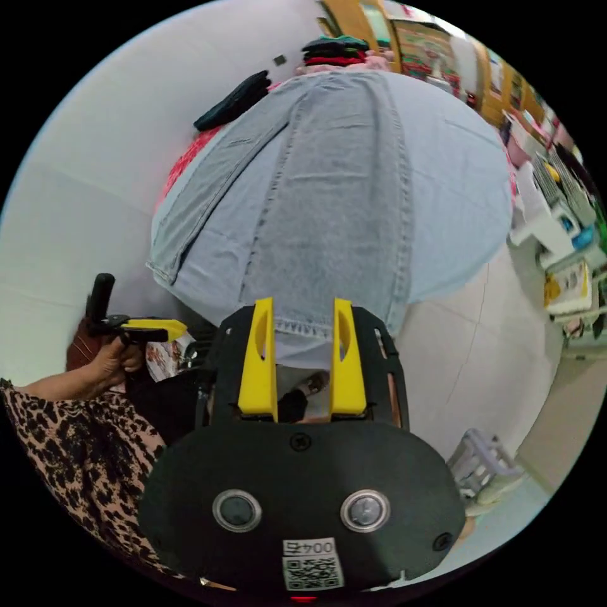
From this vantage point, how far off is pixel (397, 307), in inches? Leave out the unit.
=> 9.3
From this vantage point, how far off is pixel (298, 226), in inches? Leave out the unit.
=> 11.2
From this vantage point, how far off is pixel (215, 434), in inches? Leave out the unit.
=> 1.8
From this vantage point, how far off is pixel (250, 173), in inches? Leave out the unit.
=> 14.0
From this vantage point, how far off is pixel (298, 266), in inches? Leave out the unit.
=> 11.0
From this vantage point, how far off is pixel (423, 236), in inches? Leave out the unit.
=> 8.7
